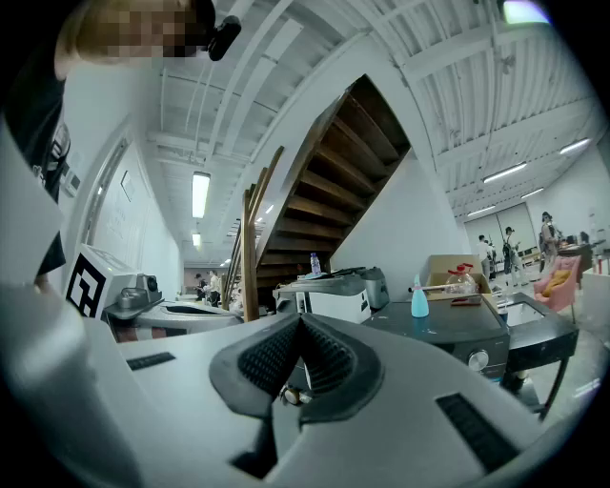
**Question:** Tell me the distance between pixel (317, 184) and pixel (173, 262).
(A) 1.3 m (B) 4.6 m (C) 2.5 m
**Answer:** B

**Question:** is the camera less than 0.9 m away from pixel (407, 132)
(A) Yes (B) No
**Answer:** B

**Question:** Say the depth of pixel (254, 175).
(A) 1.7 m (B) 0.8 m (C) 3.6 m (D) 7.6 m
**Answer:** A

